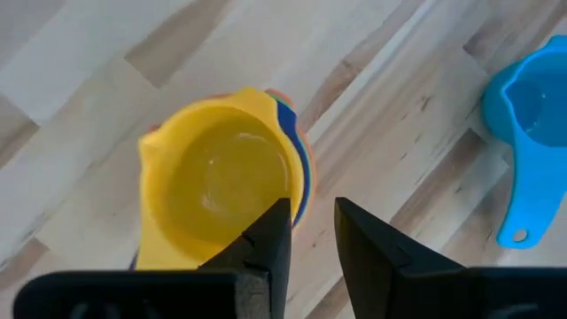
Prompt: left/right + up/down from the gripper's centerline to the small teal plastic scoop @ (524,107)
Answer in cm. Leave out the unit. Use signs: + is right and down.
Response: [16.2, -1.9]

Prompt: Measured only along the gripper's pointing direction, how far away from the fingertips is the small teal plastic scoop @ (524,107)? Answer in cm. Leave out the unit.
Response: 11.3

